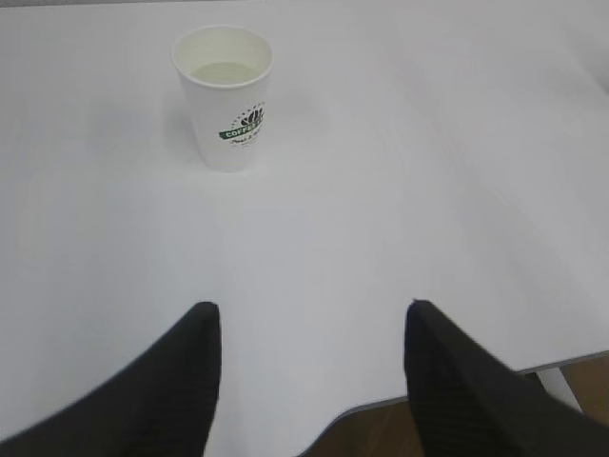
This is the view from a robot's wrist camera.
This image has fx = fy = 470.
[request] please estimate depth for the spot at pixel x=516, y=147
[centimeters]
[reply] 52.2
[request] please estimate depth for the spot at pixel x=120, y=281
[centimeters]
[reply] 38.6
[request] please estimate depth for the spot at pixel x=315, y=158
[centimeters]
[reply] 48.8
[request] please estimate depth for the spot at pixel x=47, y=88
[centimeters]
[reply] 52.3
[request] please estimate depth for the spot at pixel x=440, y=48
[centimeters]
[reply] 63.1
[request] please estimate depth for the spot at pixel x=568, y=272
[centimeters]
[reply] 42.4
